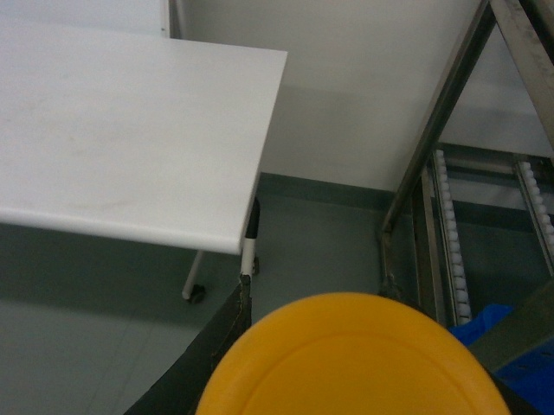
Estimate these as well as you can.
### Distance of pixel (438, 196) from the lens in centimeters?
104.9

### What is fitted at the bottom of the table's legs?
Casters

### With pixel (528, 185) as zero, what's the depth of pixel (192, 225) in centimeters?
-70.5

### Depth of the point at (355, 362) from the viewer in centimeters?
6.0

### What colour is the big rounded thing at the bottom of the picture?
It is yellow-orange.

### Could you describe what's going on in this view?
A pale table on legs with casters stands on the left, over a smooth floor and near a plain wall. On the right is a metal frame with rows of small rollers, along with something bright blue. A rounded object fills the bottom of the view, close to the camera.

